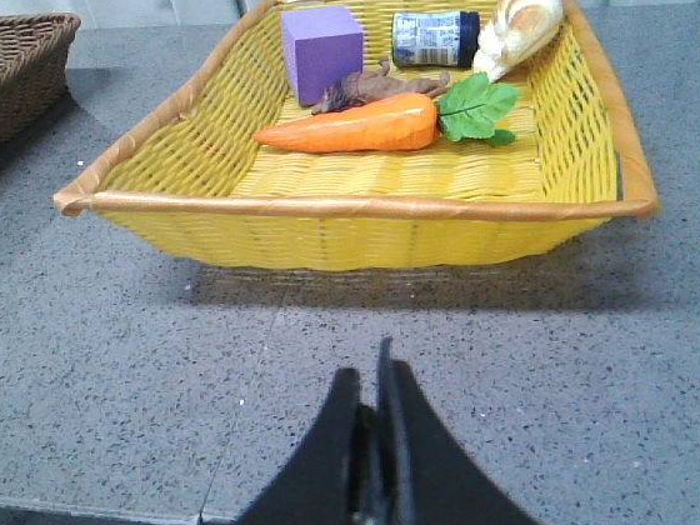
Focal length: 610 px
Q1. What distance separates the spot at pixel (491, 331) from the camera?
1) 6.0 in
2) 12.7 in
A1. 2) 12.7 in

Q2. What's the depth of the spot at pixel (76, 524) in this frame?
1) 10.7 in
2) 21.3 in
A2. 1) 10.7 in

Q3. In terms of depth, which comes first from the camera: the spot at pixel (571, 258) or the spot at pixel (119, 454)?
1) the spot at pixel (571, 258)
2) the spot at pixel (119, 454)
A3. 2) the spot at pixel (119, 454)

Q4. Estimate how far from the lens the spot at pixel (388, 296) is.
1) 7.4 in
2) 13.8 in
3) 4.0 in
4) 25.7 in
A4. 2) 13.8 in

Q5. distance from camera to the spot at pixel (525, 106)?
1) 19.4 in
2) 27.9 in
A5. 1) 19.4 in

